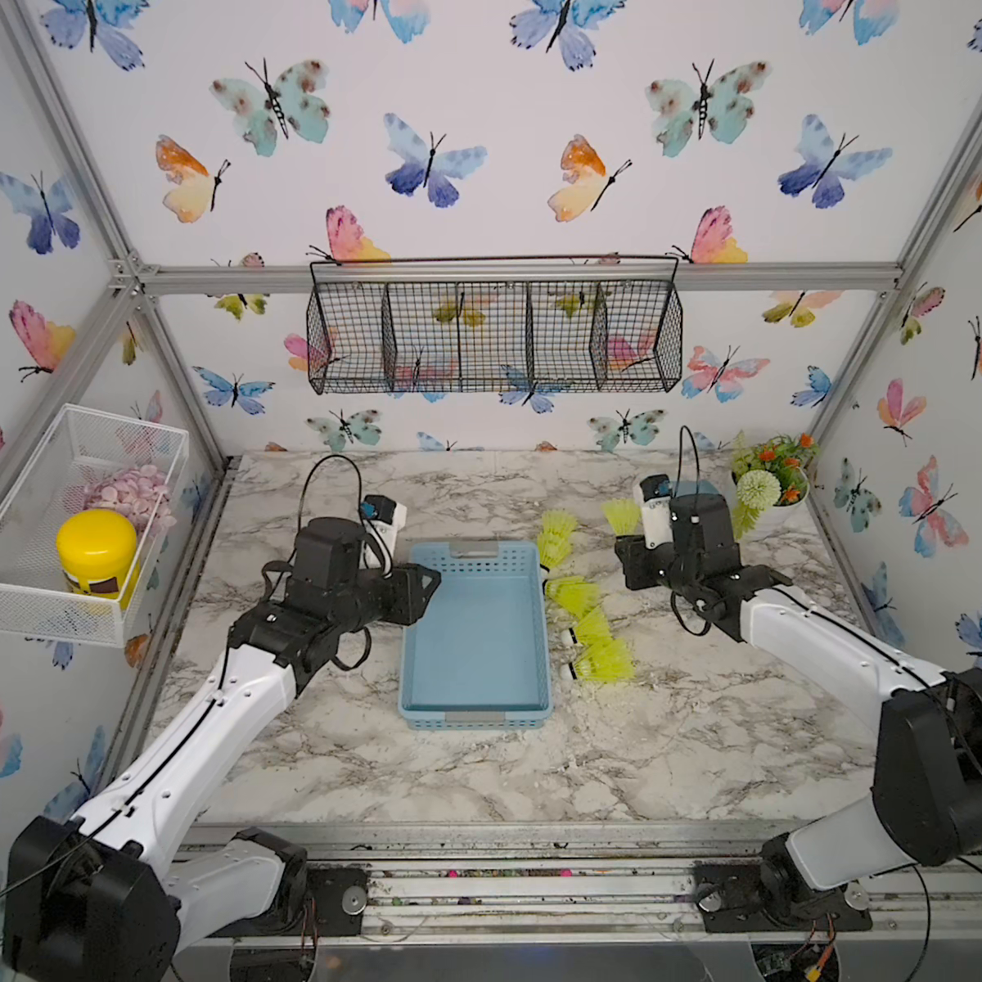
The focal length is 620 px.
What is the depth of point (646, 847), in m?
0.820
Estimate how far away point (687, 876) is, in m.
0.776
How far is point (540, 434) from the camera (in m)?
1.228
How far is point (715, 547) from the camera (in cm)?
68.9
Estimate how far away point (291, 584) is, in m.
0.605
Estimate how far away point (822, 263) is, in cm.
95.0
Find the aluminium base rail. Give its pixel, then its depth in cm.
(596, 882), 77.5 cm
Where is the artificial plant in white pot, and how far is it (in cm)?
(771, 473), 99.8 cm
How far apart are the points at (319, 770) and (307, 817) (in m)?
0.061
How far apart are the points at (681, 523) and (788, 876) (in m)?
0.393
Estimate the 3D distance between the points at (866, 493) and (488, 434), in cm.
69.4
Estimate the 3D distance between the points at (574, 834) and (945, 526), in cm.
69.0
